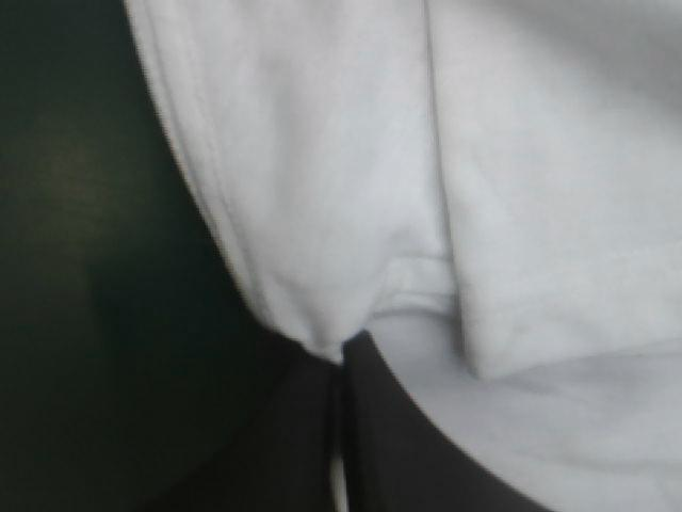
- real distance the surface at (x=149, y=198) to the surface at (x=263, y=313): 33 mm
- more distant: the surface at (x=535, y=96) or the surface at (x=425, y=445): The surface at (x=535, y=96)
- the surface at (x=519, y=171) depth from viewpoint: 115 mm
